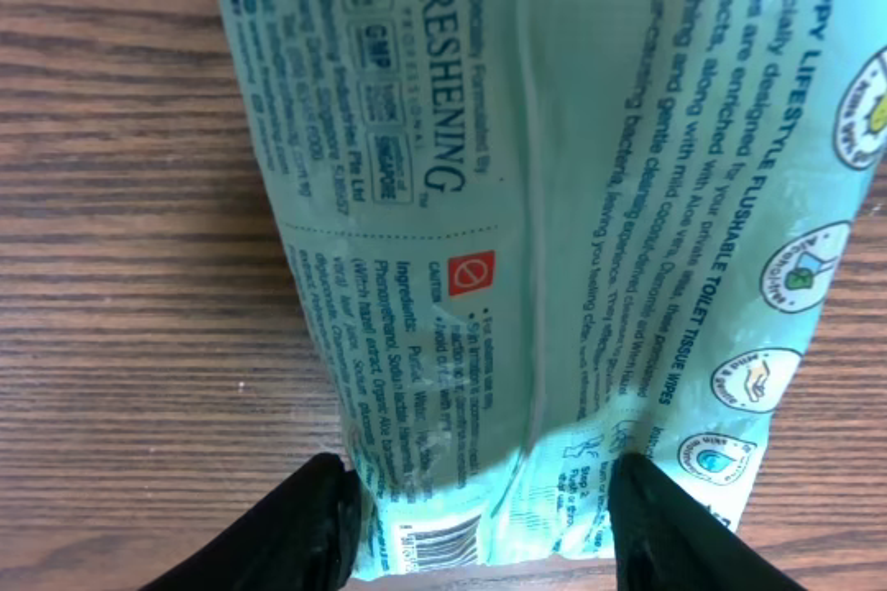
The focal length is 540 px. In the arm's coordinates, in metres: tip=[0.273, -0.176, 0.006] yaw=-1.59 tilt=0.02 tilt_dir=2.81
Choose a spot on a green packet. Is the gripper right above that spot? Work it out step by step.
Green packet: at (439, 132)
Going straight down, the gripper lands at: (462, 485)
Gap right in the image ≈ -0.003 m
Gap up in the image ≈ 0.062 m
Image right, in the arm's axes = (cos(yaw), sin(yaw)) = (cos(-1.59), sin(-1.59)) = (-0.019, -1.000)
Image up, in the arm's axes = (-sin(yaw), cos(yaw)) = (1.000, -0.019)
Move = gap right · image right + gap up · image up = -0.003 · (-0.019, -1.000) + 0.062 · (1.000, -0.019) = (0.062, 0.002) m
Target = tip + move = (0.273, -0.176) + (0.062, 0.002) = (0.335, -0.174) m
Distance to move = √(0.062² + 0.002²) = 0.062 m
Lined up (within 0.02 m)? 0.062 ≥ 0.02, so no
